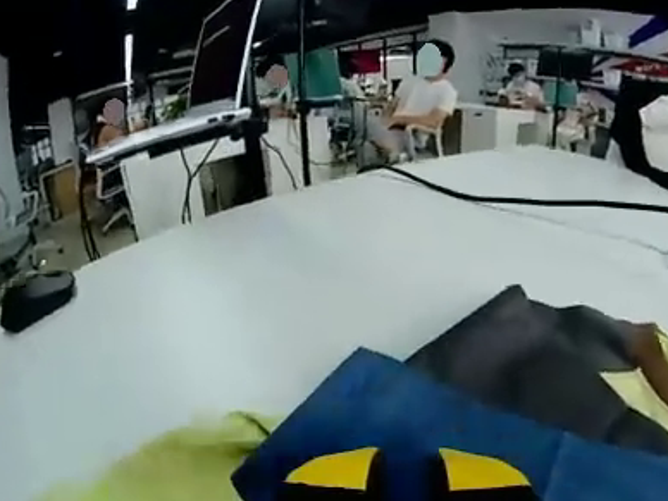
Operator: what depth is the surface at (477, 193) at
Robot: approx. 44cm
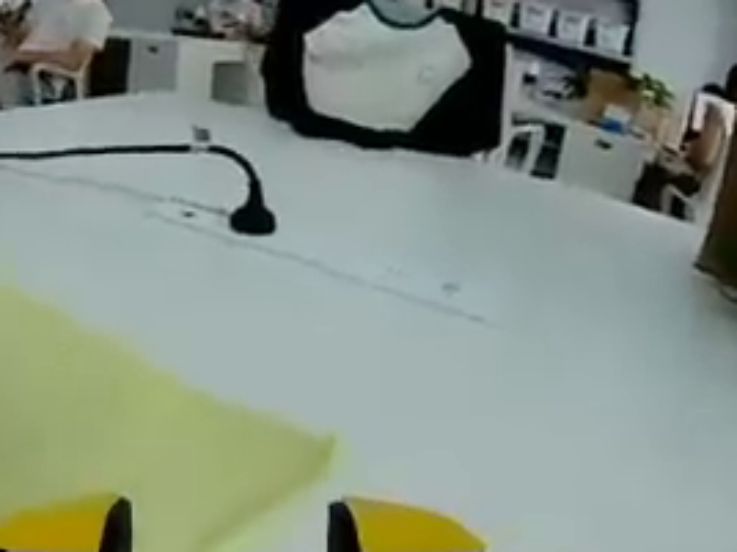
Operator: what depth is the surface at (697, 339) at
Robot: approx. 44cm
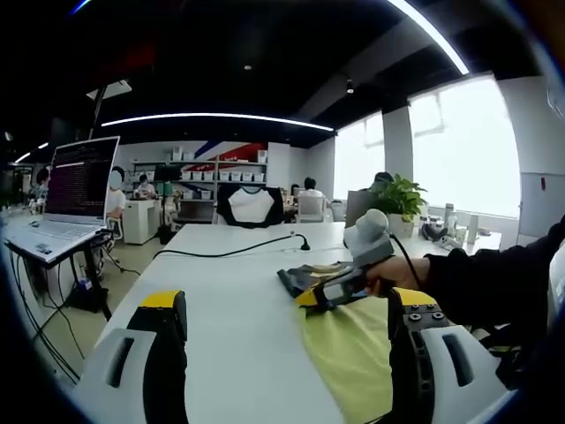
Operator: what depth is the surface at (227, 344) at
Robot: approx. 20cm
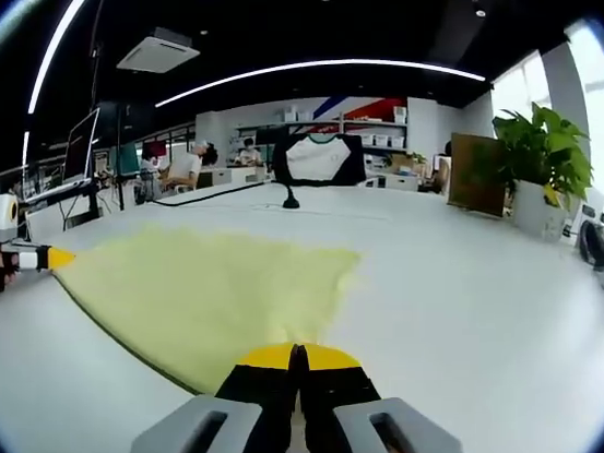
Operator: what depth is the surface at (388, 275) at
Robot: approx. 21cm
